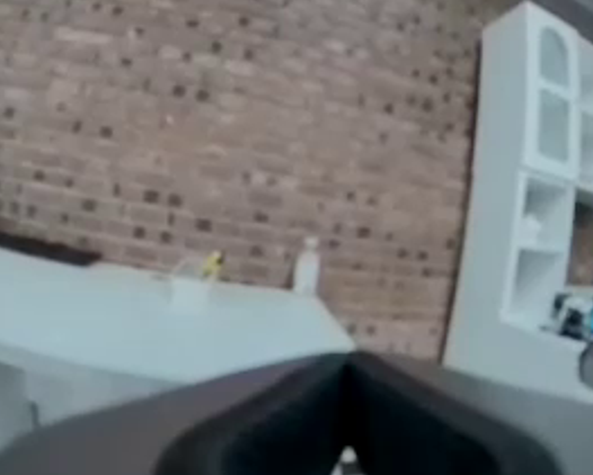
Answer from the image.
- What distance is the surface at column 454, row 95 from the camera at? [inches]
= 46.1
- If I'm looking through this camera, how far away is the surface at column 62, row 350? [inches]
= 18.5
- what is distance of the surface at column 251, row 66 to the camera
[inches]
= 40.1
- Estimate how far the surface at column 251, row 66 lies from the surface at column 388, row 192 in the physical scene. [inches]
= 25.1
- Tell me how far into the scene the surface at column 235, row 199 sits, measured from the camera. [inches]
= 41.7
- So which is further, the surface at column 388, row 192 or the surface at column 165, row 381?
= surface at column 388, row 192
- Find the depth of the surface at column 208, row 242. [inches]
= 41.6
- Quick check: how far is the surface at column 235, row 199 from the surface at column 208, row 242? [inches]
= 6.2
